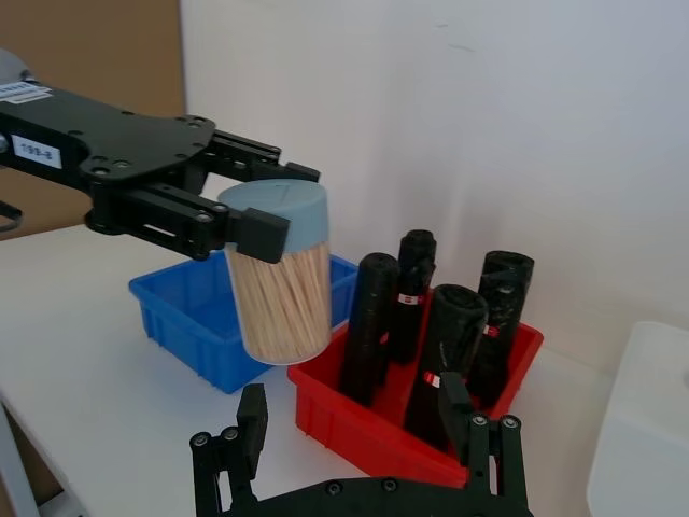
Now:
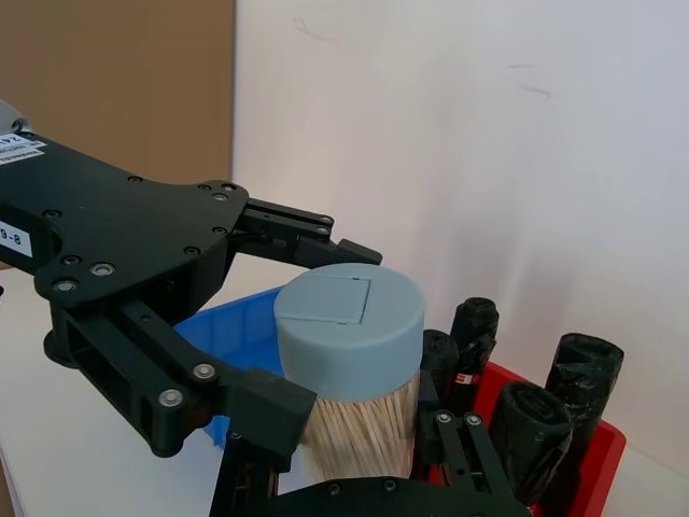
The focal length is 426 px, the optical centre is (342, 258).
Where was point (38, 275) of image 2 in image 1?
[81, 165]
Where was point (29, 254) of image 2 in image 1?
[59, 167]
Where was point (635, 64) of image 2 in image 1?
[539, 19]
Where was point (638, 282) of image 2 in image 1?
[553, 210]
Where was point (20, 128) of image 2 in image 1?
[25, 78]
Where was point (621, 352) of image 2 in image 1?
[532, 261]
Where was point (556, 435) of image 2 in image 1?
[474, 317]
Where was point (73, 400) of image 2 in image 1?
[62, 351]
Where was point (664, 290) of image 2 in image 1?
[573, 214]
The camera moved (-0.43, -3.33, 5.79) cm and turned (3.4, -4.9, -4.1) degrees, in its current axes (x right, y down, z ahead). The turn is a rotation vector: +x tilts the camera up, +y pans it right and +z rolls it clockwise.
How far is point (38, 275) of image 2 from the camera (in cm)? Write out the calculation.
Same point in image 1: (81, 165)
Lens distortion: small
Without the rotation = (81, 165) rotated by (-3.4, 4.9, 4.1) degrees = (137, 179)
Disparity in x = 137 - 38 = 99 px
Pixels from centre = 137 - 342 = -205 px
Depth = (focal length * move right - pixels from centre * move ahead) / disparity = (426 * (-0.43) - (-205) * 5.79) / 99 = (-183.18 - (-1186.95)) / 99 = 1003.77 / 99 = 10.1 cm
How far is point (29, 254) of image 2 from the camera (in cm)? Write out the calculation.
Same point in image 1: (59, 167)
Lens distortion: small
Without the rotation = (59, 167) rotated by (-3.4, 4.9, 4.1) degrees = (117, 180)
Disparity in x = 117 - 29 = 88 px
Pixels from centre = 117 - 342 = -225 px
Depth = (focal length * move right - pixels from centre * move ahead) / disparity = (426 * (-0.43) - (-225) * 5.79) / 88 = (-183.18 - (-1302.75)) / 88 = 1119.57 / 88 = 12.7 cm
